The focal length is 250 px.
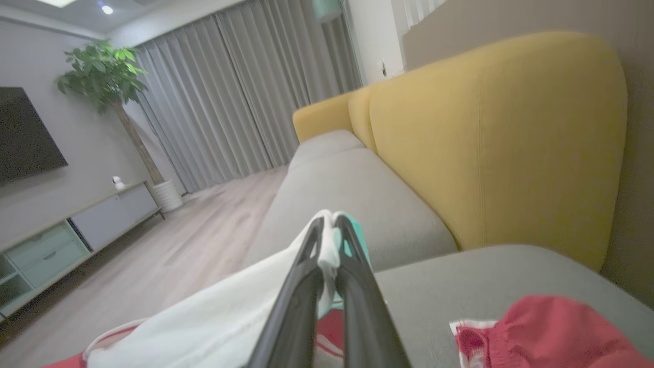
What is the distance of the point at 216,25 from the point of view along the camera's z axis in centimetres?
305.5

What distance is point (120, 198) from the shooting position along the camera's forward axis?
2.324m

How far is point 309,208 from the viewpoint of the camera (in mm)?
832

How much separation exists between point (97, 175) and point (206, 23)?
2197 mm

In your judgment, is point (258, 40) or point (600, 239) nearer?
point (600, 239)

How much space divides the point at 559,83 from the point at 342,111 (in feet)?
7.683

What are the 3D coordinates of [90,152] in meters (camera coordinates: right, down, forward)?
(-2.454, -0.538, 2.505)

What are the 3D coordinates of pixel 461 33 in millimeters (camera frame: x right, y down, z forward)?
(493, -633, 906)

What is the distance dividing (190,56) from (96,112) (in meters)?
1.293

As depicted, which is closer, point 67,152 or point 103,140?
point 67,152

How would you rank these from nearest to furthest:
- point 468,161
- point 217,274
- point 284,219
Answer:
point 468,161, point 284,219, point 217,274

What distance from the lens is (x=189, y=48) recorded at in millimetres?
3143

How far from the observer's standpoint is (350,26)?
2891mm

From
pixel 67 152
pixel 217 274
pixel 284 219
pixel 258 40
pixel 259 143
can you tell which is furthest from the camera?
pixel 259 143

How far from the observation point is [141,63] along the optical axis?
319.3cm

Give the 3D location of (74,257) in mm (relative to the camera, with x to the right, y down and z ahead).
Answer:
(-1904, 400, 1804)

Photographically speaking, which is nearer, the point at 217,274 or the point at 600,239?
the point at 600,239

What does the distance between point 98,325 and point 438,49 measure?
7.032 ft

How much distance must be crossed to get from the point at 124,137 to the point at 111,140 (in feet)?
0.662

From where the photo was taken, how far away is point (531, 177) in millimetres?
448

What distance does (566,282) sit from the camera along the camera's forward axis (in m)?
0.329

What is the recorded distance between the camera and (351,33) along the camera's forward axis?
3.027 m

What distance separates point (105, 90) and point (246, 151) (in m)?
1.667
